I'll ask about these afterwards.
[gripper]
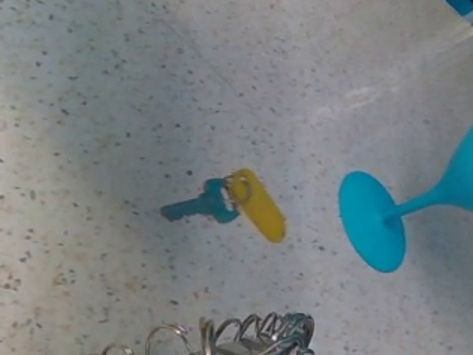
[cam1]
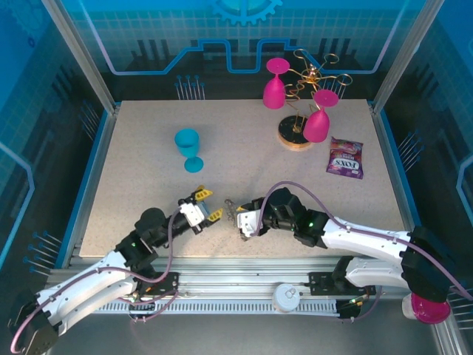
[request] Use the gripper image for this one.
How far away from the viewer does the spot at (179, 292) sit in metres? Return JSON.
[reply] {"result_m": 0.278}
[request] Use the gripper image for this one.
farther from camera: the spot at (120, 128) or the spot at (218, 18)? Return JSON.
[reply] {"result": "spot at (218, 18)"}
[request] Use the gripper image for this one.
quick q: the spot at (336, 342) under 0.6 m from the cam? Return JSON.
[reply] {"result": true}
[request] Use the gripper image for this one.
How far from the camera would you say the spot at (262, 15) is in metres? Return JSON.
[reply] {"result_m": 0.424}
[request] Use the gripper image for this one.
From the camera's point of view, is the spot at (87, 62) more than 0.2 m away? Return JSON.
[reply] {"result": true}
